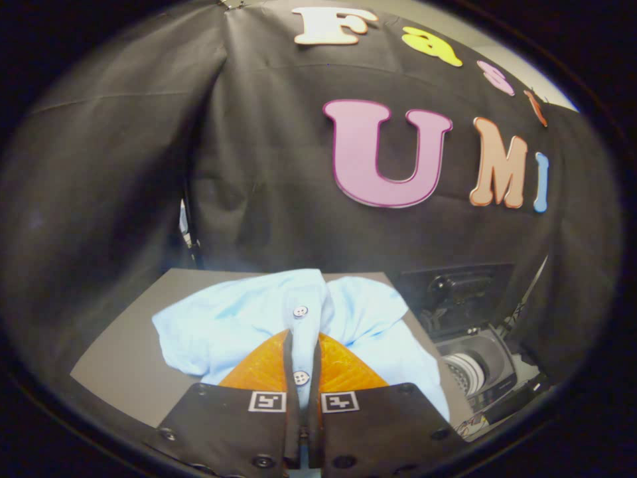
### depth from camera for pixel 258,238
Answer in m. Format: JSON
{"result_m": 0.56}

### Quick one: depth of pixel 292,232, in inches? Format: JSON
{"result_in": 22}

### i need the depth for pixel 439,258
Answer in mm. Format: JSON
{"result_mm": 607}

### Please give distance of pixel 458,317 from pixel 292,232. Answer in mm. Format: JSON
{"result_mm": 497}

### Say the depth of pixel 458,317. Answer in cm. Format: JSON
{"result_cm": 42}

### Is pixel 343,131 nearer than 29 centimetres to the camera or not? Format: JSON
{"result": false}

